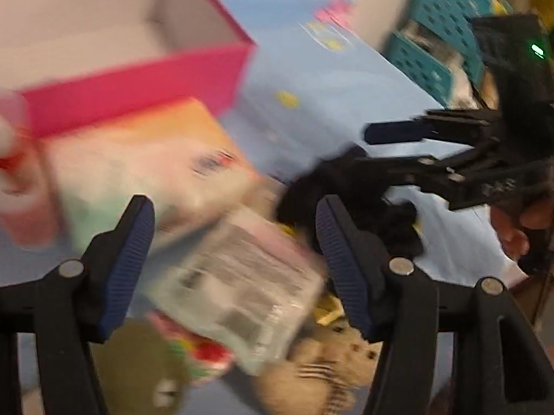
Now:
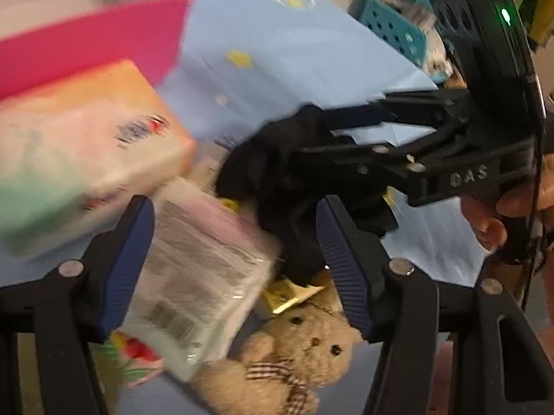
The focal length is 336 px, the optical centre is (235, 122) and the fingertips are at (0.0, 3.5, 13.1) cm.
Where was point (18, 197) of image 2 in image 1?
[103, 217]
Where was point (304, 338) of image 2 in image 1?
[345, 343]
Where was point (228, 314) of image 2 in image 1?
[287, 320]
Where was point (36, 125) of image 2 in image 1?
[120, 155]
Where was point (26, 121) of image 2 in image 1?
[109, 150]
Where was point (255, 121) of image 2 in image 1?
[304, 158]
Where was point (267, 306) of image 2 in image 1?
[313, 317]
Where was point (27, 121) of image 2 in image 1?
[111, 151]
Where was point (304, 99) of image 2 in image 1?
[346, 139]
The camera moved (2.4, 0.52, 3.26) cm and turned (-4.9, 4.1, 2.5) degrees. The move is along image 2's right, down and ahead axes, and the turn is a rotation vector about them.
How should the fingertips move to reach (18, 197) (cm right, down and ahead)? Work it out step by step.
In image 1: (103, 217)
Lens distortion: too large to triangulate
Estimated depth ≈ 13.9 cm
Right of the camera ≈ -10.8 cm
Down from the camera ≈ 3.7 cm
Offset = (right, down, depth) − fingertips = (-10.8, 3.7, 13.9) − (0.0, 3.5, 13.1) = (-10.8, 0.2, 0.8) cm
Is that point where the fingertips would close? no
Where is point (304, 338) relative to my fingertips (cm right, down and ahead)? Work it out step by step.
In image 1: (345, 343)
Lens distortion: too large to triangulate
Estimated depth ≈ 13.6 cm
Right of the camera ≈ 3.4 cm
Down from the camera ≈ 10.5 cm
Offset = (right, down, depth) − fingertips = (3.4, 10.5, 13.6) − (0.0, 3.5, 13.1) = (3.4, 7.0, 0.5) cm
Is that point where the fingertips would close? no
